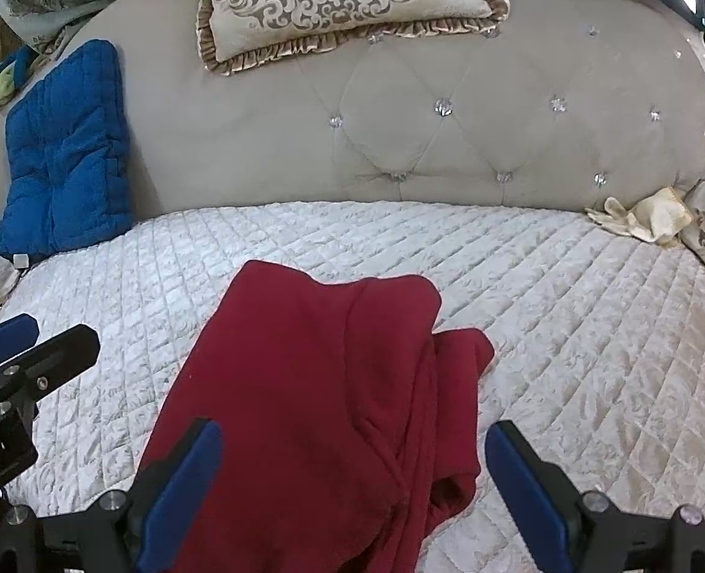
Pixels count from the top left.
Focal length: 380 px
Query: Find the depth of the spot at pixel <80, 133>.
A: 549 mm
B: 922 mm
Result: A
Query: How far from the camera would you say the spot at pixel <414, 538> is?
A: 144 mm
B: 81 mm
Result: A
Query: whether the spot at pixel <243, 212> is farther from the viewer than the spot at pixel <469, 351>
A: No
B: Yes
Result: B
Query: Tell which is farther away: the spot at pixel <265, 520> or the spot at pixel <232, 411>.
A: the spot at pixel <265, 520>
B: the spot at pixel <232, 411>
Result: B
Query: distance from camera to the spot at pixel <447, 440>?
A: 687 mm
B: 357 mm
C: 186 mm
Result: C
